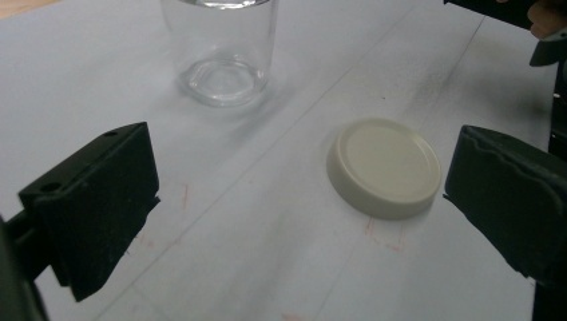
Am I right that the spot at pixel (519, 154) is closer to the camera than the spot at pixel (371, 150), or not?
yes

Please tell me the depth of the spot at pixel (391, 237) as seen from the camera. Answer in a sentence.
The estimated depth of the spot at pixel (391, 237) from the camera is 20 centimetres.

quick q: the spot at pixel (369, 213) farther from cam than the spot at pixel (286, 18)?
no

